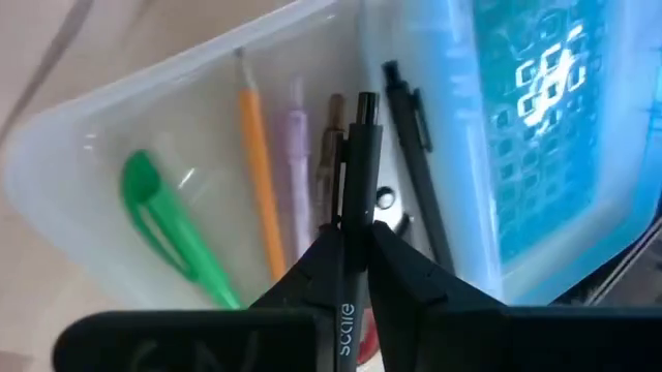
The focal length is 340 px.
Say the depth of the spot at pixel [71, 214]. -> About 117 millimeters
Tell which is farther away: the green pen at [170, 233] or the dark pen at [356, 164]. -> The green pen
Camera distance of the orange pencil at [262, 177]? -> About 131 millimeters
Estimate depth: the spot at pixel [643, 276]. -> About 277 millimeters
How much is the distance from the spot at pixel [643, 276] to the orange pencil at [262, 177]? -> About 331 millimeters
Is the spot at pixel [642, 214] less than 110 millimeters away from where the picture was taken? (Y/N) -> N
